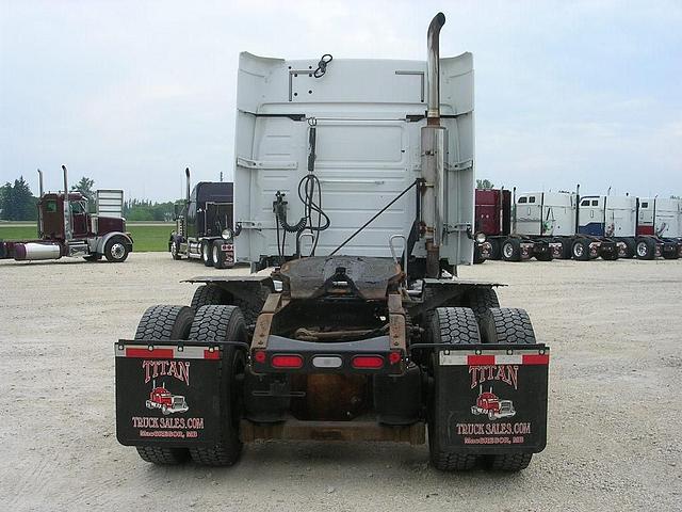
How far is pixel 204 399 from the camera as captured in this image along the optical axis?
470cm

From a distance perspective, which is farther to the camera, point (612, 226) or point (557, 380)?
point (612, 226)

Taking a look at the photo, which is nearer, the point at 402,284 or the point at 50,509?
the point at 50,509

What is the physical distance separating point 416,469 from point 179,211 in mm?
25297

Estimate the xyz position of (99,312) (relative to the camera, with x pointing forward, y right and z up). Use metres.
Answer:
(13.31, -4.18, -0.97)

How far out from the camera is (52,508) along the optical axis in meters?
4.38

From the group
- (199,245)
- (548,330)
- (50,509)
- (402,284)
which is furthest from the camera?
(199,245)

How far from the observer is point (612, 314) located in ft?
44.8

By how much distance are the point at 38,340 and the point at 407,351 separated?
7.11 m

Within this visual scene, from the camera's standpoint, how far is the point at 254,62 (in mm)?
7391

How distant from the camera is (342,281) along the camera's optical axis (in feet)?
17.8

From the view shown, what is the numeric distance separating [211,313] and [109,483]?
1.24 meters

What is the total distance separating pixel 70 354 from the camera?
30.4 feet

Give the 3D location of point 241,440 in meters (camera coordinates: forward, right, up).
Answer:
(4.99, -0.65, -1.19)

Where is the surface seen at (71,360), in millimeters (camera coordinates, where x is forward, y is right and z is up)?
(8914, -3122, -1205)

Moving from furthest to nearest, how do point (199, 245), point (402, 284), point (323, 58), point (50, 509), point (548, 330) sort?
point (199, 245), point (548, 330), point (323, 58), point (402, 284), point (50, 509)

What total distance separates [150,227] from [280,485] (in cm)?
7756

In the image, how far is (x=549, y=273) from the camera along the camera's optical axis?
2364 cm

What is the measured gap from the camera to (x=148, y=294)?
52.5 feet

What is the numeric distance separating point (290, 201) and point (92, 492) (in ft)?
11.6

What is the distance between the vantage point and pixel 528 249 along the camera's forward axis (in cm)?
3028

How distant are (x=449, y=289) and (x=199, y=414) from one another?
7.40ft

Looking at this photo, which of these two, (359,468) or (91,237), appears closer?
(359,468)
